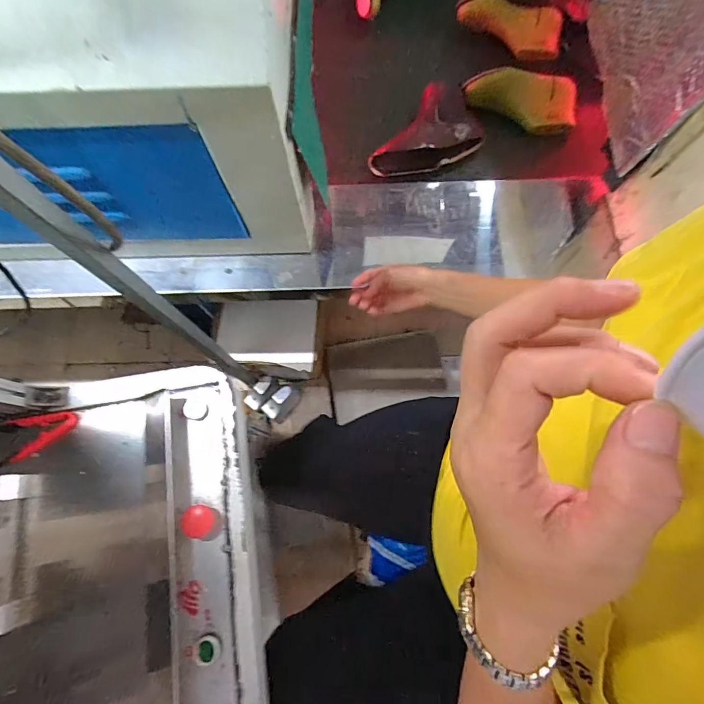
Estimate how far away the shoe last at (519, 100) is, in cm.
85.1
